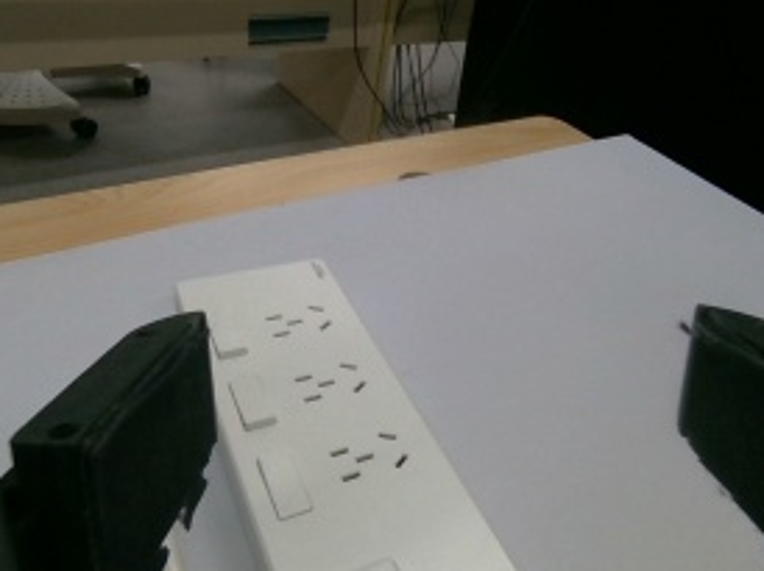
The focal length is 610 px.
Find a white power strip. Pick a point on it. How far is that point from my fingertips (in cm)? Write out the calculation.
Where the fingertips would meet: at (437, 346), depth ~ 11.4 cm
White power strip: at (386, 564), depth ~ 22.1 cm
Ahead = object depth - fingertip depth = 22.1 - 11.4 = 10.7 cm
Right of the fingertips ~ -0.9 cm
Down from the fingertips ~ 8.7 cm
Distance = sqrt(ahead**2 + right**2 + down**2) = sqrt(10.7**2 + (-0.9)**2 + 8.7**2) = 13.8 cm
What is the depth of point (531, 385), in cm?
33.6
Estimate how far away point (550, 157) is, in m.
0.56
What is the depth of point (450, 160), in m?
0.57
